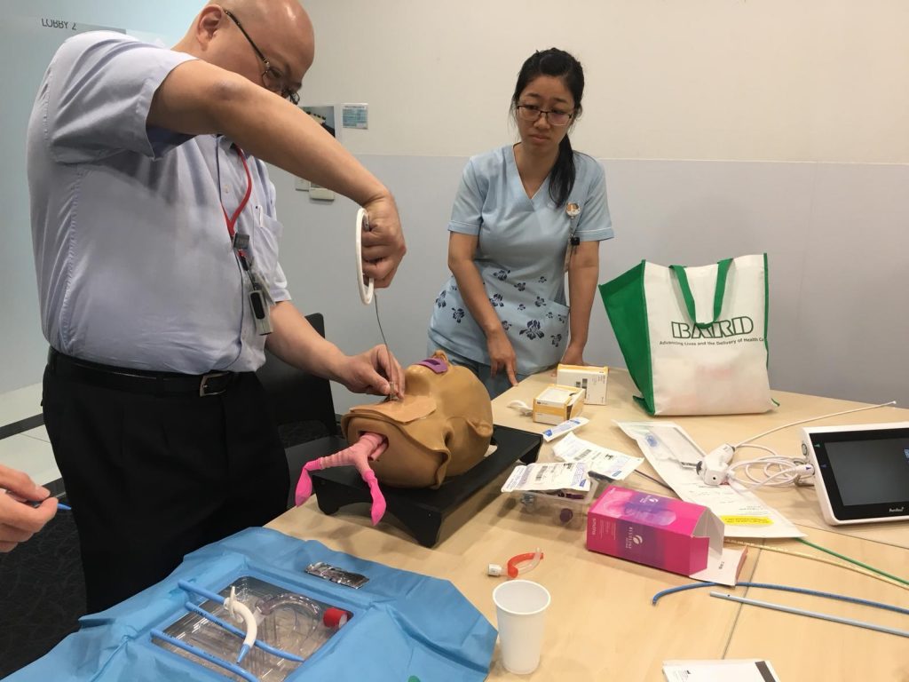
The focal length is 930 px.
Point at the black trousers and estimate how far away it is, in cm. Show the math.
Location: (160, 476)
Opposite edges: (67, 495), (281, 448)
Size in the image = √((281 - 67)² + (495 - 448)²) = 219 px
Physical size ≈ 37.2 cm
Distance from the camera = focal length · physical size / size in the image = 930 · 37.2 / 219 = 158.0 cm
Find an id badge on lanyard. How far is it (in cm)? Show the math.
Location: (245, 262)
Opposite edges: (234, 146), (264, 335)
Size in the image = √((264 - 234)² + (335 - 146)²) = 191 px
Physical size ≈ 32.3 cm
Distance from the camera = focal length · physical size / size in the image = 930 · 32.3 / 191 = 157.3 cm
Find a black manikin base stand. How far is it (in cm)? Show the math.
Location: (430, 502)
Opposite edges: (323, 511), (535, 460)
Size in the image = √((535 - 323)² + (511 - 460)²) = 218 px
Physical size ≈ 36.1 cm
Distance from the camera = focal length · physical size / size in the image = 930 · 36.1 / 218 = 154.0 cm
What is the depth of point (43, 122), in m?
1.371
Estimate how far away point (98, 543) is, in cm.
158.3
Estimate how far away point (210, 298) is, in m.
1.520
